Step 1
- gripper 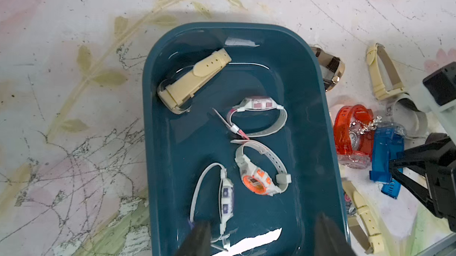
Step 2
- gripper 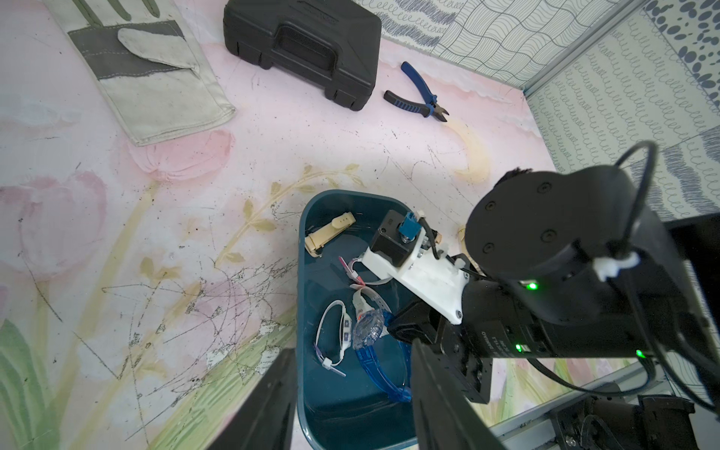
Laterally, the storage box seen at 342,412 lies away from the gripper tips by 0.013 meters to the left.
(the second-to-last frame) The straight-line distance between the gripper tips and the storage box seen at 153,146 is 0.121 meters.
